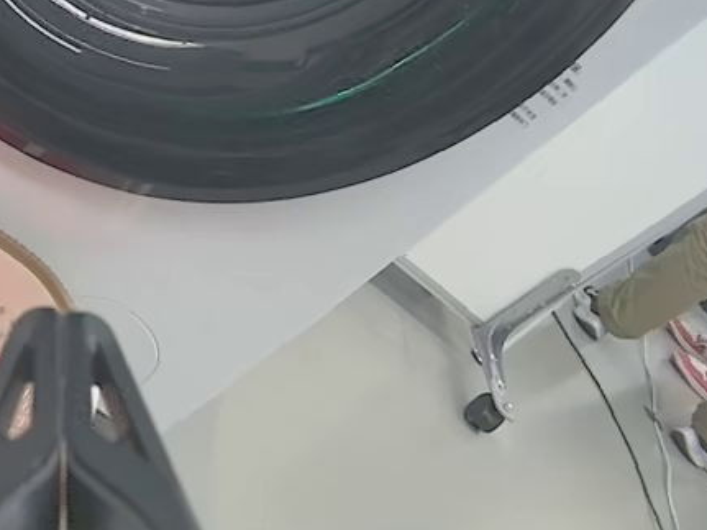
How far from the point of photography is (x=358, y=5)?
445 millimetres

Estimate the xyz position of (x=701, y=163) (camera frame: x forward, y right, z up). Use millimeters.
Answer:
(1105, 390, 120)

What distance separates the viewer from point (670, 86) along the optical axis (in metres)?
1.061

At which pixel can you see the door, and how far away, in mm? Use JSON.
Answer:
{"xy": [174, 104], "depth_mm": 449}

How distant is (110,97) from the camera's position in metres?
0.442

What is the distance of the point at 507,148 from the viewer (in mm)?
515

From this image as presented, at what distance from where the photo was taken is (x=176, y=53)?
438mm

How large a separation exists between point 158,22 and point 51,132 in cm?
9.0

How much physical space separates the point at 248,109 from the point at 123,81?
0.236ft

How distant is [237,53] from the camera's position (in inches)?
17.46

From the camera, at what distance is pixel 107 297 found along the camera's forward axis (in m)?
0.557

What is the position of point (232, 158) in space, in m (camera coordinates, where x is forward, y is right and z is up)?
(0.461, -0.067, 0.061)

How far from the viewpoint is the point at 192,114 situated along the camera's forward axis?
45.3cm
